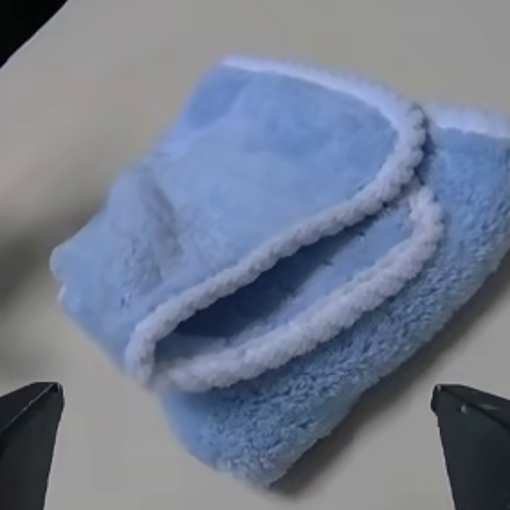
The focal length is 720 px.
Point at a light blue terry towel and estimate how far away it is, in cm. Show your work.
Location: (314, 218)
Edge pixels: (160, 394), (410, 101)
Apparent size = √((410 - 160)² + (394 - 101)²) = 385 px
Real size ≈ 12.1 cm
Distance = focal length × real size / apparent size = 720 × 12.1 / 385 = 22.6 cm
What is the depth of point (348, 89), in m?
0.242
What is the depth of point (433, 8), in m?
0.321
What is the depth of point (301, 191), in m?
0.230
